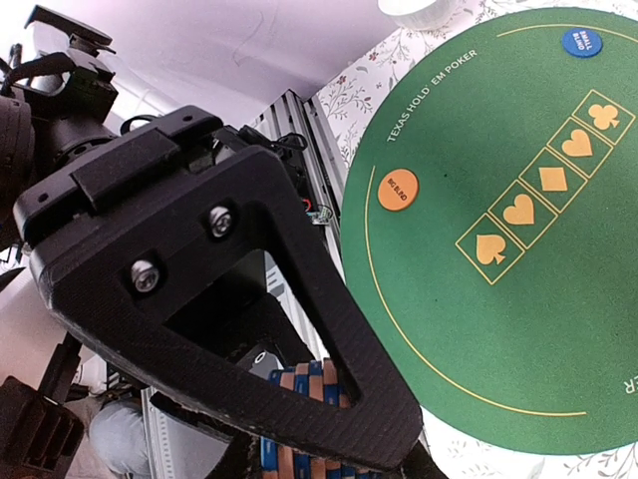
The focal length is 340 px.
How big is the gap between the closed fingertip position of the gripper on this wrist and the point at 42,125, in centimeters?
18.6

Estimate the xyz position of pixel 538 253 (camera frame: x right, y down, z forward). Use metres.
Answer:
(0.189, 0.014, 0.252)

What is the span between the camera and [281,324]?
0.13m

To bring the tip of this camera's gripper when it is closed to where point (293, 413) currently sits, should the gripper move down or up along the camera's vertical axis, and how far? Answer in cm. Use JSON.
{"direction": "up", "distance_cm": 2.0}

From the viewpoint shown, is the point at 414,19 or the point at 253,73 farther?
the point at 253,73

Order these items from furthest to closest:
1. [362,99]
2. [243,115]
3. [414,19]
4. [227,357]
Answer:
[243,115]
[362,99]
[414,19]
[227,357]

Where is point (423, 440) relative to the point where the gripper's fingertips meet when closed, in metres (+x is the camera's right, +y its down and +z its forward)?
(0.094, 0.136, 0.175)

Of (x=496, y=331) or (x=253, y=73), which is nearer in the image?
(x=496, y=331)

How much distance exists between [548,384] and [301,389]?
24.8cm

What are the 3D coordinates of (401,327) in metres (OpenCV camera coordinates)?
(0.079, 0.088, 0.318)

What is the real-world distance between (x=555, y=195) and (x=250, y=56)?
496 millimetres

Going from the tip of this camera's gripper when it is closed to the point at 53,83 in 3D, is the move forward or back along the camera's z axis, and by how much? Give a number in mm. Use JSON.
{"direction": "forward", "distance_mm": 44}

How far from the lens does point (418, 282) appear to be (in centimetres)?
32.2

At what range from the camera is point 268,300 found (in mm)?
137

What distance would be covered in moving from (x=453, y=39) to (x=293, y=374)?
456 millimetres

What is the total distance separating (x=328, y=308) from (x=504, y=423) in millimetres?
257

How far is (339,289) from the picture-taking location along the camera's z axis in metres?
0.08

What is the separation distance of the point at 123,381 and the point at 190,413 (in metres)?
0.78

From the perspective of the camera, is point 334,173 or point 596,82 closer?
point 596,82

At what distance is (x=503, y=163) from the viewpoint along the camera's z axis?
11.62 inches

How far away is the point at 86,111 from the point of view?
151 millimetres

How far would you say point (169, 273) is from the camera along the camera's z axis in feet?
0.22

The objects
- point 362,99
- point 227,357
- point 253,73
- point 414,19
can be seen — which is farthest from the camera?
point 253,73

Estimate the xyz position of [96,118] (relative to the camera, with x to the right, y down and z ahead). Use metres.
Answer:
(-0.129, -0.069, 0.158)

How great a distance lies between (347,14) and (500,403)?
57.0 centimetres

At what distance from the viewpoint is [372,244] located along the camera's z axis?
369mm

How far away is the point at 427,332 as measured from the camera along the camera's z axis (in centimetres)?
30.0
